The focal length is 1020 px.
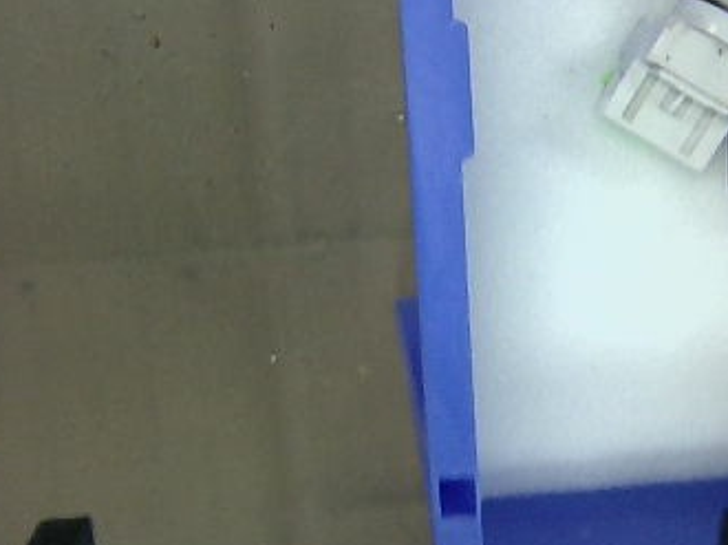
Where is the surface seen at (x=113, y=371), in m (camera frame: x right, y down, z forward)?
(-0.093, 0.037, 0.380)

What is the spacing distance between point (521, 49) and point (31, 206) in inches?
7.11

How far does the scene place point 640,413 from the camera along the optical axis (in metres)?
0.374

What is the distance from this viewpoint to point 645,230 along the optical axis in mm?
357

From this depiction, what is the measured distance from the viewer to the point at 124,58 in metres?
0.348

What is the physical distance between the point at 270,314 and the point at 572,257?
110mm

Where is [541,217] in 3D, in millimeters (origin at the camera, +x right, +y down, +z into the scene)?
(61, -19, 351)

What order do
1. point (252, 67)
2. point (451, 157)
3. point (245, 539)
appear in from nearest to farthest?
point (451, 157) < point (252, 67) < point (245, 539)

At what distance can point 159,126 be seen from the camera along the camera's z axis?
35.5cm

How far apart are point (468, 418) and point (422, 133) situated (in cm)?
6.9

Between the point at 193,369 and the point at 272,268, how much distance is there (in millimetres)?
49

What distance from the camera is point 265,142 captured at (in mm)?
358

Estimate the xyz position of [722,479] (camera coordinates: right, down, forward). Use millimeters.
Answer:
(129, 74, 381)

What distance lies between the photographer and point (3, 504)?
1.291 ft

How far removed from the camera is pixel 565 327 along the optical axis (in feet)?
1.186

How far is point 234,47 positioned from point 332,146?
49 millimetres

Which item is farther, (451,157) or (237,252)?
(237,252)

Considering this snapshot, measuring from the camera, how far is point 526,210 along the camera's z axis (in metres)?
0.350

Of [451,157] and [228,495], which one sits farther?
[228,495]

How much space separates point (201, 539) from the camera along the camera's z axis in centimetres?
40.0

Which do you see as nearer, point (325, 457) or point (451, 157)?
point (451, 157)

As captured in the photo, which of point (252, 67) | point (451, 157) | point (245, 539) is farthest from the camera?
point (245, 539)
